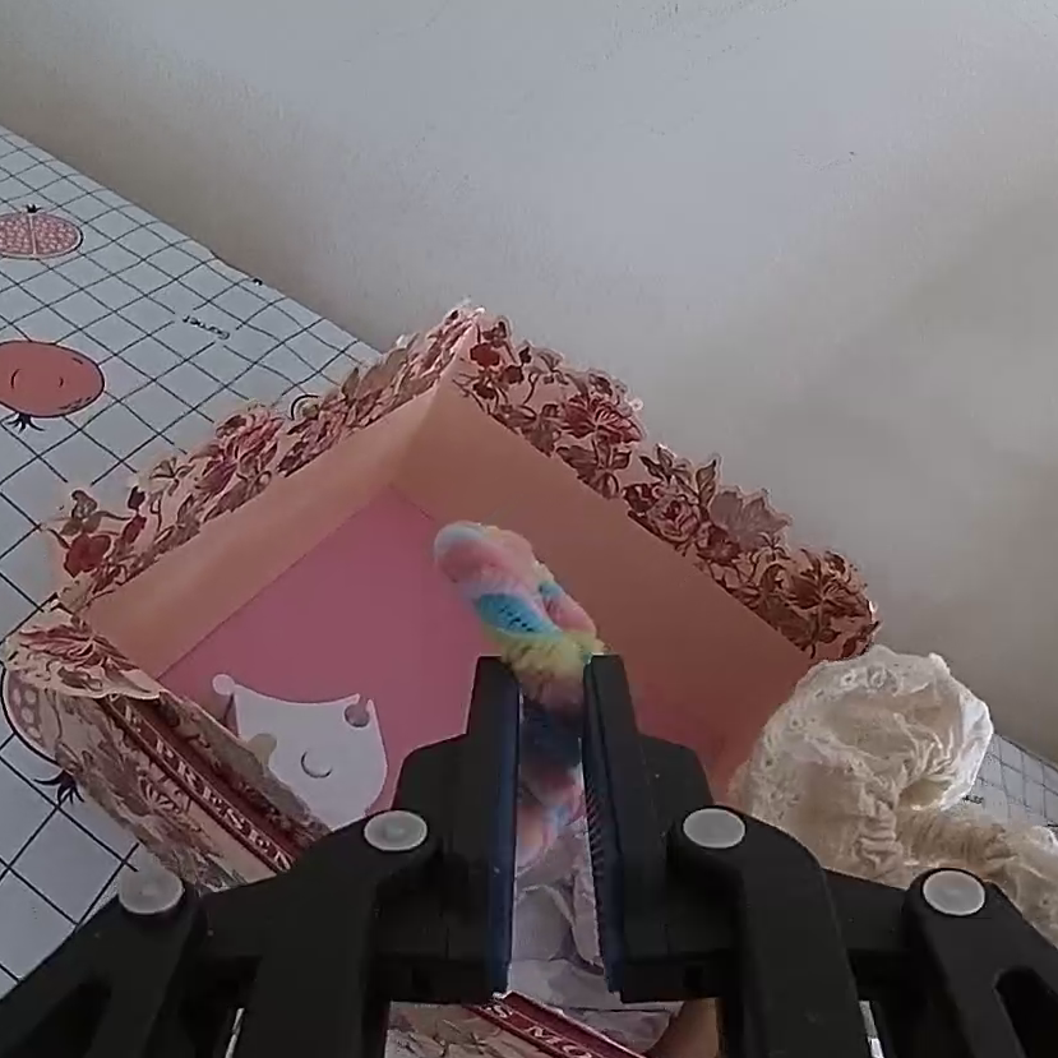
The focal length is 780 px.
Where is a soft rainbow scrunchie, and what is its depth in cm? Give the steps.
Pixel: (539, 628)
Edge pixels: (499, 529), (578, 822)
Apparent size = √((578 − 499)² + (822 − 529)²) = 303 px
Actual size ≈ 5.0 cm
Distance = focal length × actual size ÷ apparent size = 780 × 5.0 ÷ 303 = 12.9 cm
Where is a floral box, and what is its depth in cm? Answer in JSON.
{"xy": [276, 571], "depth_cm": 29.8}
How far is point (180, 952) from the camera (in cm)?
5.7
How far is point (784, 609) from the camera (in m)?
0.319
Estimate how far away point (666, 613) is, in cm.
34.3
